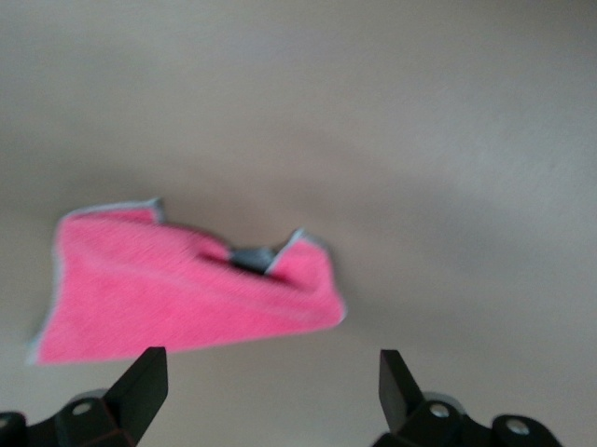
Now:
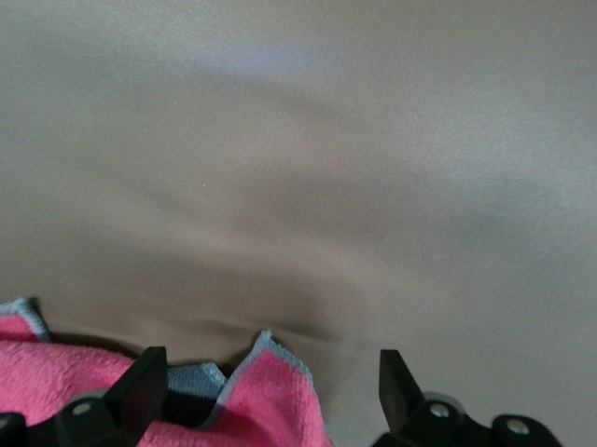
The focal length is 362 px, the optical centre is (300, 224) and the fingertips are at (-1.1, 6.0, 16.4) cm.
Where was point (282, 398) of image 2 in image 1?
[308, 263]
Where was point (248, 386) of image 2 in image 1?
[289, 256]
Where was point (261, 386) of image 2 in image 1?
[297, 257]
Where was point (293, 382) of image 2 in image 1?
[315, 255]
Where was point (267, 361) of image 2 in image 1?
[301, 244]
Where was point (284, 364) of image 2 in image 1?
[311, 244]
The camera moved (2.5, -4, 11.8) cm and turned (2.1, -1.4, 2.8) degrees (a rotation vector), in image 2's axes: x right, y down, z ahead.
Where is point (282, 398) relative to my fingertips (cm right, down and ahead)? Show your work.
Same point in image 1: (308, 263)
Lens distortion: small
With the camera's turn undone = (308, 263) rotated by (-2.1, 1.4, -2.8) degrees = (319, 276)
Parallax in y = 276 - 398 = -122 px
Pixels from centre = 276 - 224 = 52 px
Depth = (focal length × move down - pixels from centre × move ahead) / parallax = (362 × (-4) - 52 × 11.8) / (-122) = (-1448 - 613.6) / (-122) = -2061.6 / (-122) = 16.9 cm
Right of the camera = (x - centre x) × depth / focal length = (282 - 300) × 16.9 / 362 = -0.8 cm
Down from the camera = (y - centre y) × depth / focal length = (398 - 224) × 16.9 / 362 = 8.1 cm
Offset = (right, down, depth) - fingertips = (-0.8, 8.1, 16.9) - (-1.1, 6.0, 16.4) = (0.3, 2.1, 0.5) cm
Between the fingers? no
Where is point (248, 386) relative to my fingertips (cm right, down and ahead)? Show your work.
Same point in image 1: (289, 256)
Lens distortion: small
With the camera's turn undone = (289, 256) rotated by (-2.1, 1.4, -2.8) degrees = (300, 270)
Parallax in y = 270 - 386 = -116 px
Pixels from centre = 270 - 224 = 46 px
Depth = (focal length × move down - pixels from centre × move ahead) / parallax = (362 × (-4) - 46 × 11.8) / (-116) = (-1448 - 542.8) / (-116) = -1990.8 / (-116) = 17.2 cm
Right of the camera = (x - centre x) × depth / focal length = (248 - 300) × 17.2 / 362 = -2.5 cm
Down from the camera = (y - centre y) × depth / focal length = (386 - 224) × 17.2 / 362 = 7.7 cm
Offset = (right, down, depth) - fingertips = (-2.5, 7.7, 17.2) - (-1.1, 6.0, 16.4) = (-1.4, 1.7, 0.8) cm
Between the fingers? no
